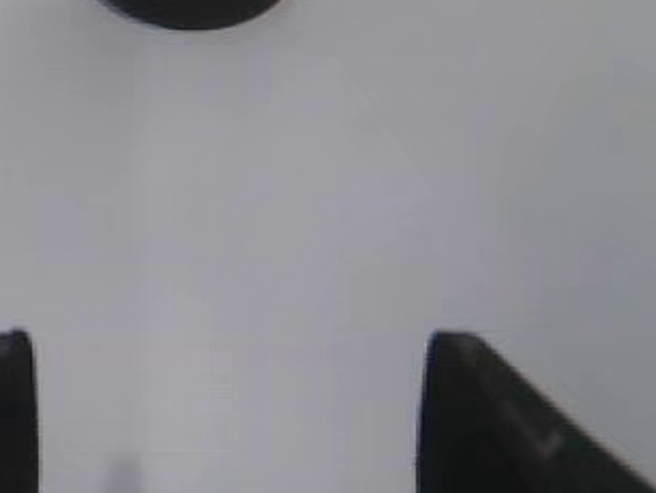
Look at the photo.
Question: which is deeper pixel (x=612, y=9) or pixel (x=597, y=217)
Answer: Pixel (x=612, y=9).

Question: How far from the camera would you say pixel (x=348, y=288) is? Answer in m.
Answer: Approximately 0.337 metres.

Question: For the log: distance between pixel (x=172, y=333) and pixel (x=597, y=217)? Answer in m.
Answer: Approximately 0.147 metres.

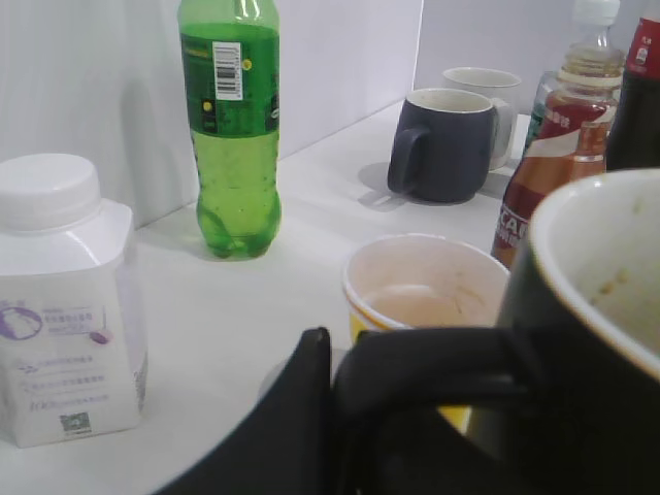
Question: which is deeper pixel (x=405, y=33) or pixel (x=162, y=90)
Answer: Pixel (x=405, y=33).

Question: How far from the camera would you say pixel (x=227, y=271) is? Answer in m.
Answer: Approximately 0.351 metres.

Question: For the log: distance between pixel (x=405, y=33) and pixel (x=539, y=182)? Answer in m.
Answer: Approximately 0.463 metres.

